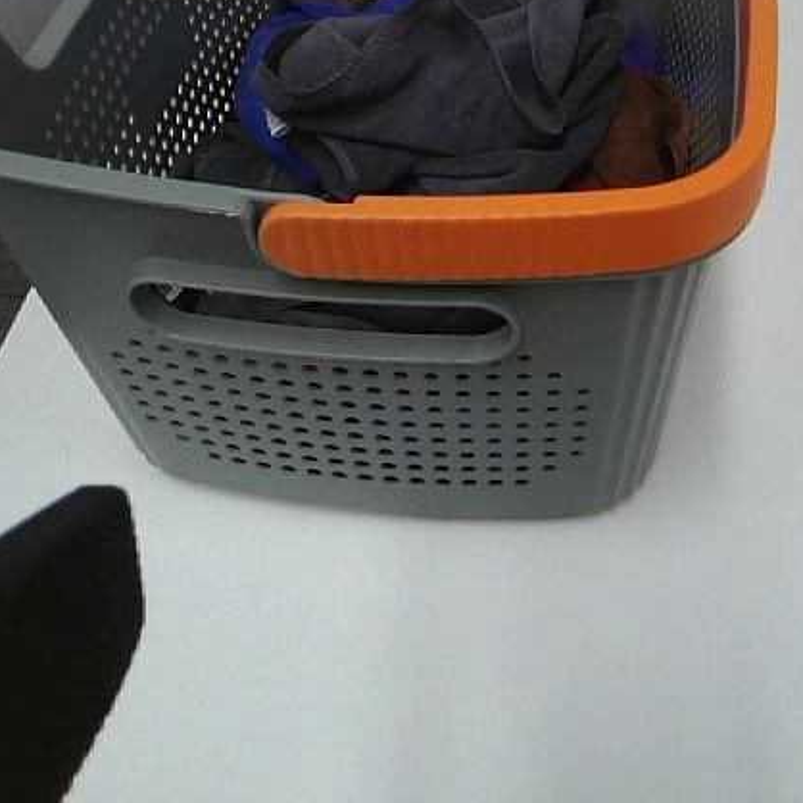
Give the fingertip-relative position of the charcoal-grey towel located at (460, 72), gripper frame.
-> left: 18 mm, up: 20 mm, forward: 310 mm
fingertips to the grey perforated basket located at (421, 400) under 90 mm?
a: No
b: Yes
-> a
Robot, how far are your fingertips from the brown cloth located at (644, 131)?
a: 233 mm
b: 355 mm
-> b
